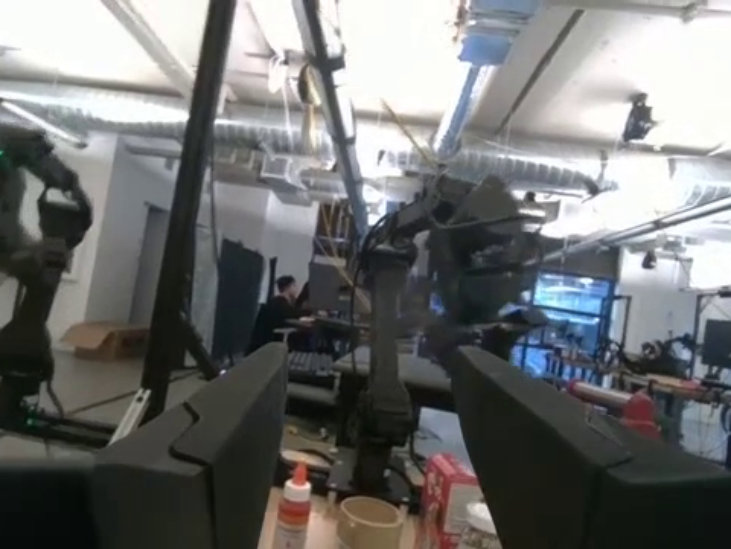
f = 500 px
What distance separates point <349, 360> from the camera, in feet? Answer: Approx. 3.9 feet
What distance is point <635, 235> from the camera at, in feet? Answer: Approx. 15.5 feet
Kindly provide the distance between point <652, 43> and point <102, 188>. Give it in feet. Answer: Approx. 14.9 feet
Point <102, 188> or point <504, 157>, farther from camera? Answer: Point <102, 188>
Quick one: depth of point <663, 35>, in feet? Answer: Approx. 9.0 feet
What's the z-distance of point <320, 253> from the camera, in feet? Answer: Approx. 16.5 feet
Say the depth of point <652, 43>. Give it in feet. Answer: Approx. 9.2 feet
